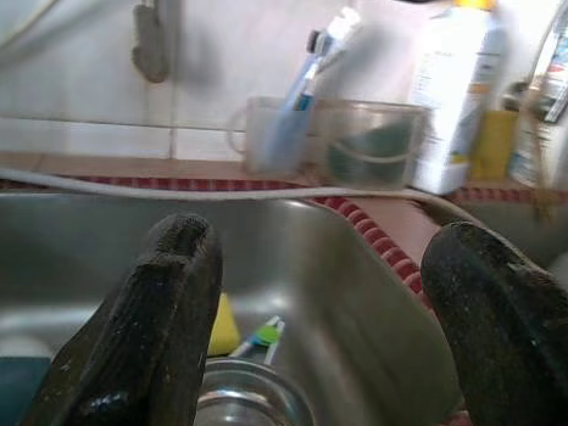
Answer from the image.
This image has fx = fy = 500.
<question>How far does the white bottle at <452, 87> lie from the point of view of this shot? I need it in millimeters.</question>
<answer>526</answer>
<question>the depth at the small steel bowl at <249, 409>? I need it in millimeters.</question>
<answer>427</answer>
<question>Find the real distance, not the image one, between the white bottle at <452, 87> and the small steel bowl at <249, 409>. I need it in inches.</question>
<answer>15.2</answer>
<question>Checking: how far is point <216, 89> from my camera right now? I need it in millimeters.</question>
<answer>548</answer>
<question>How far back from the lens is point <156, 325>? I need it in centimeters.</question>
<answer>6.5</answer>
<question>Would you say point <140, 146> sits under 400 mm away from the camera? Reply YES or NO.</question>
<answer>NO</answer>
